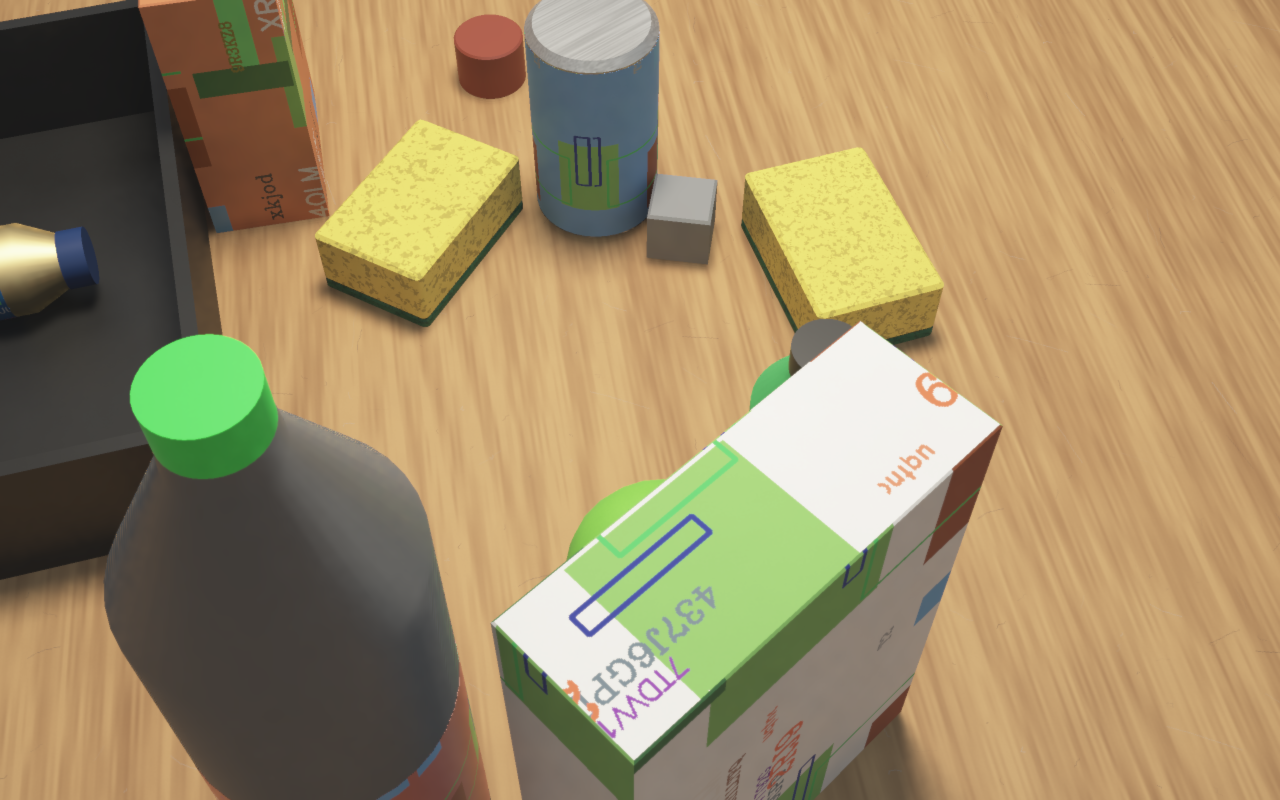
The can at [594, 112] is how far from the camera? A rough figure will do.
697mm
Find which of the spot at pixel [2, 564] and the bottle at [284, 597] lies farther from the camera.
The spot at pixel [2, 564]
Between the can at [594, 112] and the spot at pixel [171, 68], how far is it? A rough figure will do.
203mm
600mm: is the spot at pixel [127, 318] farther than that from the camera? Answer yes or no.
Yes
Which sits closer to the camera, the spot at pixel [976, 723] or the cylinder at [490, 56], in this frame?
The spot at pixel [976, 723]
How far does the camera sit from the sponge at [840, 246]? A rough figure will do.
717mm
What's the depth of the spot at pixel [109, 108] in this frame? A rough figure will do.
818mm
